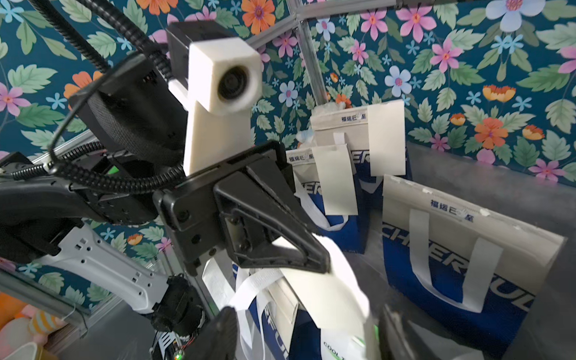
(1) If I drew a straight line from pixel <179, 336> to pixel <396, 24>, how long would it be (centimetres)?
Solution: 87.7
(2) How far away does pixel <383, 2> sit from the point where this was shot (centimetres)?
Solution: 58.0
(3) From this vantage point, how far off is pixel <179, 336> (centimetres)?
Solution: 58.5
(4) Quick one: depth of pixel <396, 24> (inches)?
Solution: 24.0
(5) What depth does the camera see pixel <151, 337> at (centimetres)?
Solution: 64.8
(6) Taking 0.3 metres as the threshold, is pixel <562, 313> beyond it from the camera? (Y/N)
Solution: Y.
